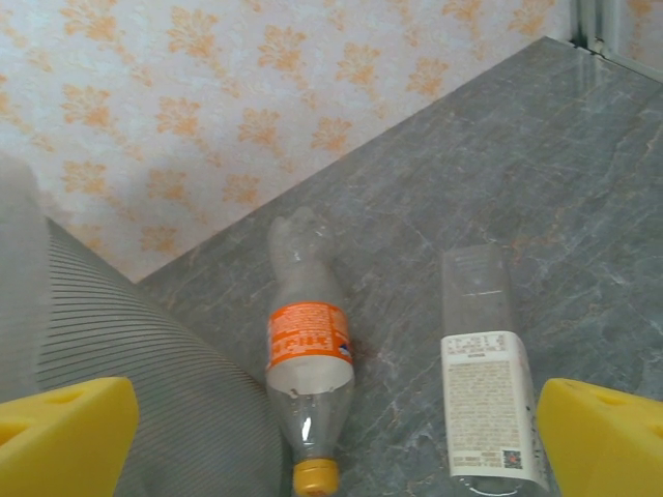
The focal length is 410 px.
Pixel (211,82) — depth? A rough figure will do. -> Estimated at 457 mm.
Compute the depth of pixel (399,352) in camera coordinates. A rough figure will do. -> It's about 344 mm away.
Distance of pixel (379,48) from the lens? A rough figure will do. -> Looks like 477 mm.
Checking: how far is pixel (322,192) from my camera right now? A rough figure will do. -> It's about 527 mm away.
From this vantage point, how far off is pixel (369,322)? A rough figure will do. -> Looks like 376 mm.
Give me the direct distance from pixel (443,240) to pixel (427,329). A rough figure will do. -> They're about 94 mm apart.
What's the z-distance of pixel (443,240) from the camera? A rough figure will do. -> Roughly 393 mm from the viewpoint.
From the camera, how far is pixel (427,329)? A rough figure will do. -> I'd estimate 344 mm.
